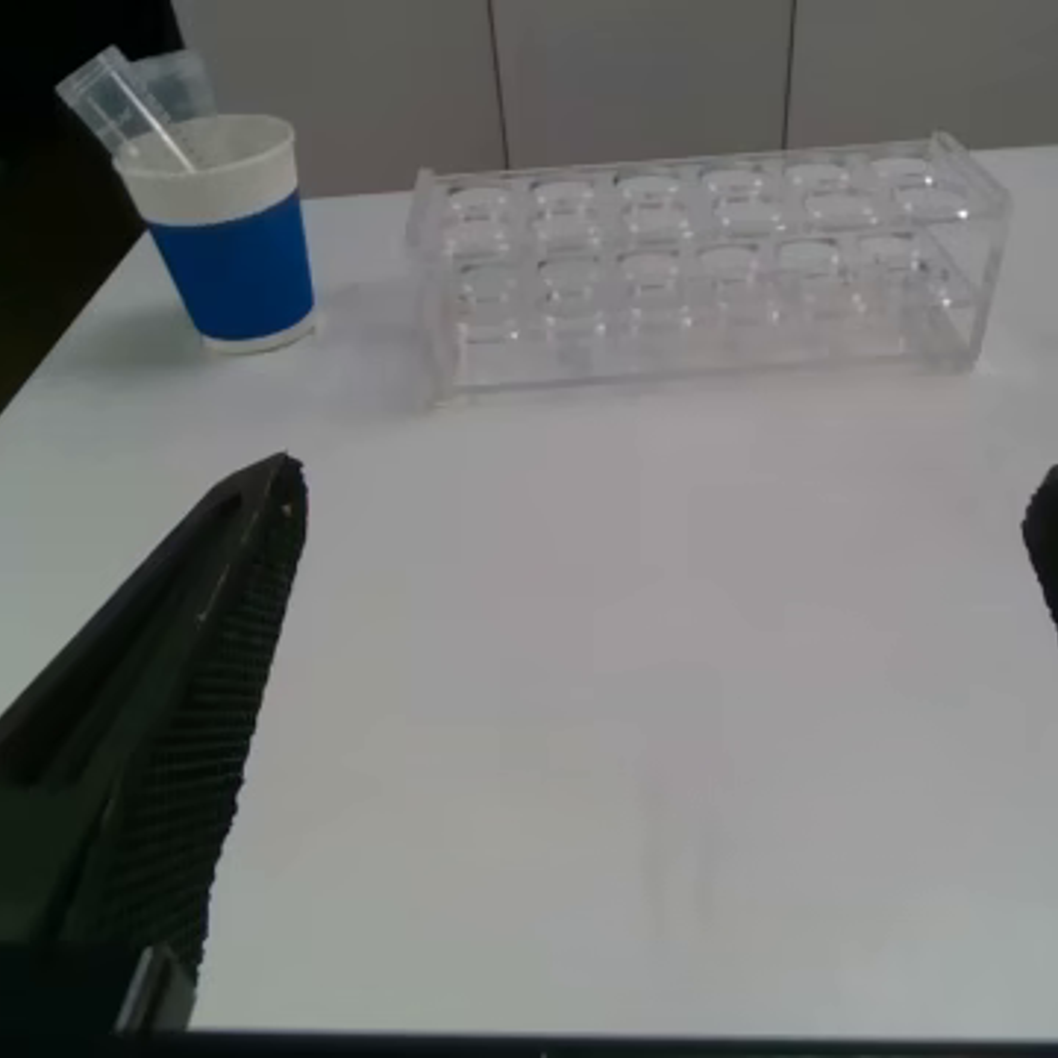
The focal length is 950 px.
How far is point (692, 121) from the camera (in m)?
1.339
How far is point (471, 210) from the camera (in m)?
0.402
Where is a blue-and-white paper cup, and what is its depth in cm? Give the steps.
Position in the image: (218, 210)
Endpoints: (200, 118), (230, 351)
Size in the image = sqrt((230 - 200)^2 + (351 - 118)^2) = 235 px
Actual size: about 10.7 cm
Depth = focal length * actual size / size in the image = 950 * 10.7 / 235 = 43.3 cm
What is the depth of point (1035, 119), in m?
1.111
